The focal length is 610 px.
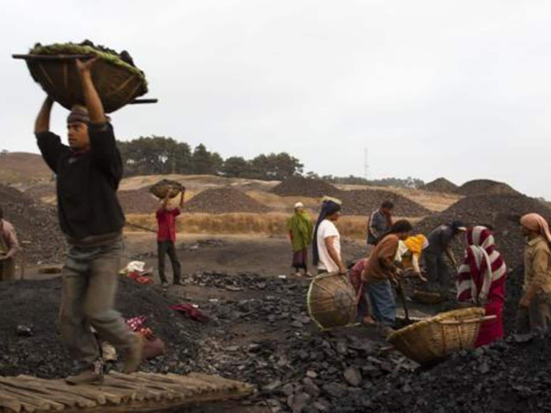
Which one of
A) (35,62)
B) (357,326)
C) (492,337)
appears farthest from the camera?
(357,326)

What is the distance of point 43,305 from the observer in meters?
7.81

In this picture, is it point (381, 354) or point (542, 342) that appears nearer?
point (542, 342)

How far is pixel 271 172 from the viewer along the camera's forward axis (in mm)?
67686

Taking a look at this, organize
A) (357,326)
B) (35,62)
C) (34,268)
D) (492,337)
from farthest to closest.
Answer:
(34,268), (357,326), (492,337), (35,62)

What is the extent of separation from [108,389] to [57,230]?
61.8ft

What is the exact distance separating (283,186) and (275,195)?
2175 millimetres

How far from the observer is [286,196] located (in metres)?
41.6

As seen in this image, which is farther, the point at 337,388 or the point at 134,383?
the point at 337,388

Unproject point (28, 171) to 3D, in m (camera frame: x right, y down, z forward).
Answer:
(-29.31, -4.17, 72.20)

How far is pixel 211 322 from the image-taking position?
9.60 m

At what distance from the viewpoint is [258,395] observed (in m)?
5.97

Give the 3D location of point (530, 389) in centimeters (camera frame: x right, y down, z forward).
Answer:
(194, 139, 467)

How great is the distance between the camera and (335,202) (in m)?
8.60

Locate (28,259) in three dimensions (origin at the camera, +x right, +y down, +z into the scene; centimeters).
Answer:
(-779, 166, 1919)

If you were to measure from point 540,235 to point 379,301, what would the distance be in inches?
91.2

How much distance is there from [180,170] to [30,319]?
56472 millimetres

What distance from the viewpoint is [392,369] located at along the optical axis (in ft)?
22.2

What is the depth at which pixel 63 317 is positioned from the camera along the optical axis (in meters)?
4.32

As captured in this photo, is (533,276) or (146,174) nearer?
(533,276)

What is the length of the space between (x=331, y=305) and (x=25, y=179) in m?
59.2

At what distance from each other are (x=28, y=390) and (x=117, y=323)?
77 cm

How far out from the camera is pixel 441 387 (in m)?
5.20
